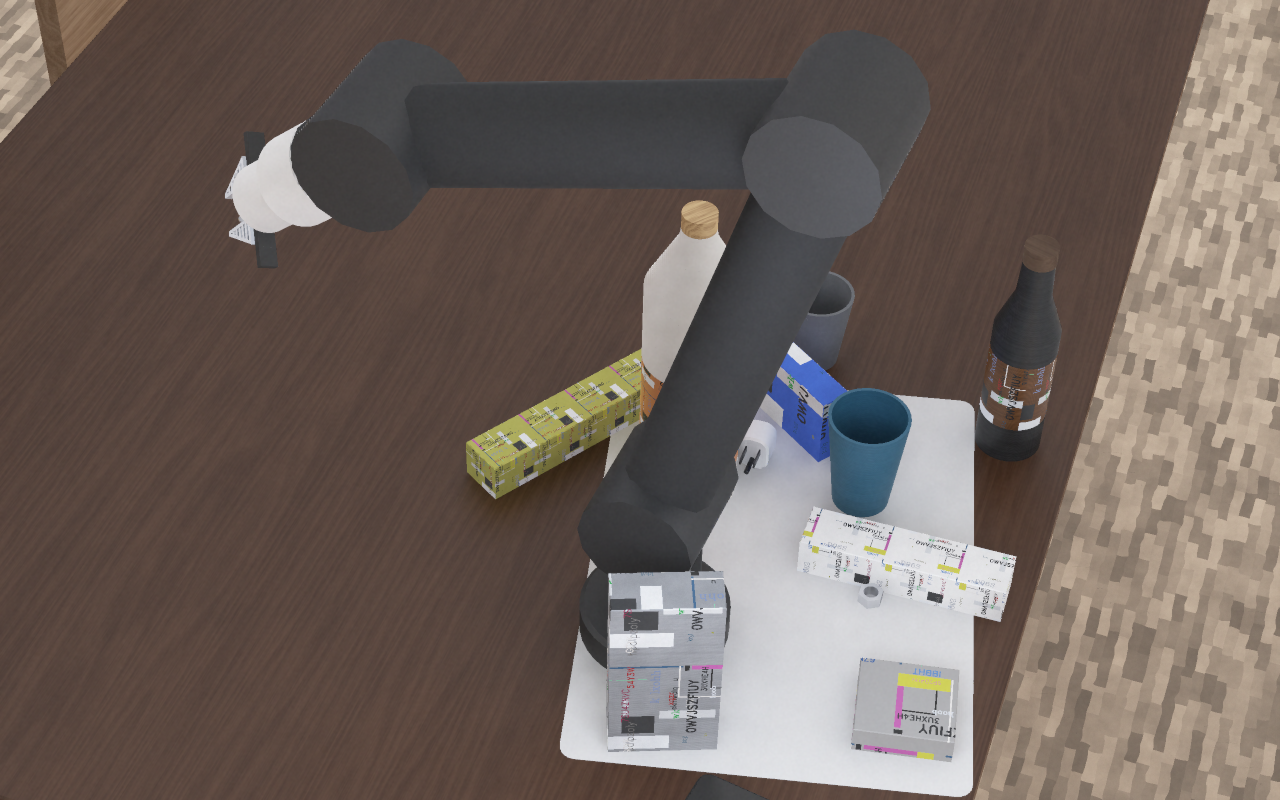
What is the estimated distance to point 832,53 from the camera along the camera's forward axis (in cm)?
153.3

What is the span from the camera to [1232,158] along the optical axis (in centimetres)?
363.4

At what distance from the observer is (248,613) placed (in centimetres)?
196.4

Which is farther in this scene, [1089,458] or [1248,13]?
[1248,13]

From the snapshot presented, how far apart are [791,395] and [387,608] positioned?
0.415 m

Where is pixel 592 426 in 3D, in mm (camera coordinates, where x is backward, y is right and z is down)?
(-2098, -43, 24)

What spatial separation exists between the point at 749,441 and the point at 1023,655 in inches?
37.27

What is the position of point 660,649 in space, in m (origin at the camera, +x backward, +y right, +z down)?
(-1.780, 0.016, 0.191)

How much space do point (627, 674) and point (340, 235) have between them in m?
0.708

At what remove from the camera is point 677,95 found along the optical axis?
1554mm

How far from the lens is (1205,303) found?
3385mm

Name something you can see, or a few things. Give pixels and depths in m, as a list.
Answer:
- nut (868, 600): 1.975 m

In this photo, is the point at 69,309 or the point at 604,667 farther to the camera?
the point at 69,309

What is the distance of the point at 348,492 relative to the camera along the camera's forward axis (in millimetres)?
2068

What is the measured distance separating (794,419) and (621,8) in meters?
0.704

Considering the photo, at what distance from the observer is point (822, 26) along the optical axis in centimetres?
260.2

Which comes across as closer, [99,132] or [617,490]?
[617,490]

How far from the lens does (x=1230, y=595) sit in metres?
2.976
